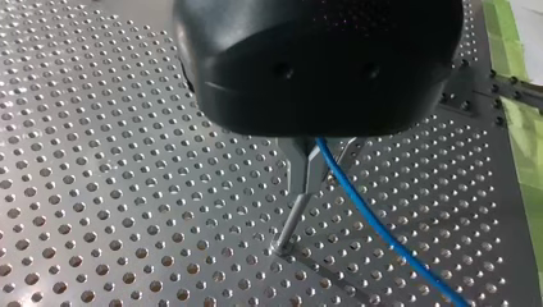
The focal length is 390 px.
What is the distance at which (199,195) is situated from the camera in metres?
0.33

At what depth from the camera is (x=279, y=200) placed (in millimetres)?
341

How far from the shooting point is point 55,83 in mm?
373

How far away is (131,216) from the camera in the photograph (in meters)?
0.31

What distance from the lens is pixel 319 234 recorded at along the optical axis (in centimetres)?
32.8

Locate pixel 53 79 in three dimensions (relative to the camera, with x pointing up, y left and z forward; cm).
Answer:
(8.2, 21.3, 37.3)

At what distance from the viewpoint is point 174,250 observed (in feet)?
0.98

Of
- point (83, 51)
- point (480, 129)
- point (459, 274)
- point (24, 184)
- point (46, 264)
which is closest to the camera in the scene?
point (46, 264)

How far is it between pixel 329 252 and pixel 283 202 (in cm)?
5.8

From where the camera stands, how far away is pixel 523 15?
2.040 ft

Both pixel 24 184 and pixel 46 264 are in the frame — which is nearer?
pixel 46 264

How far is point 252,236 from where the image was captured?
1.039 ft

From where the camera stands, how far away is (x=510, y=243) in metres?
0.36

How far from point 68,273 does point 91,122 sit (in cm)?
14.1

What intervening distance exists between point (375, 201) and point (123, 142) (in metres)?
0.23

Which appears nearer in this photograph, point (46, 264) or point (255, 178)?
point (46, 264)

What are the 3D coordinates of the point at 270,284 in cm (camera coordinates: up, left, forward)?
(-9.1, 0.4, 29.6)

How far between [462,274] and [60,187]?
1.110 feet

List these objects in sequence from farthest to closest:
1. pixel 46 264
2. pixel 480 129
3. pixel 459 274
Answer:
pixel 480 129 > pixel 459 274 > pixel 46 264

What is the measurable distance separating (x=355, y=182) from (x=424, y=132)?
11.8cm

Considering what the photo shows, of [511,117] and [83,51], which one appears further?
[511,117]

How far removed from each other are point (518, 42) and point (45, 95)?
2.021 feet

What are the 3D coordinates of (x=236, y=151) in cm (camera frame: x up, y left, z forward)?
(1.3, 3.7, 36.6)
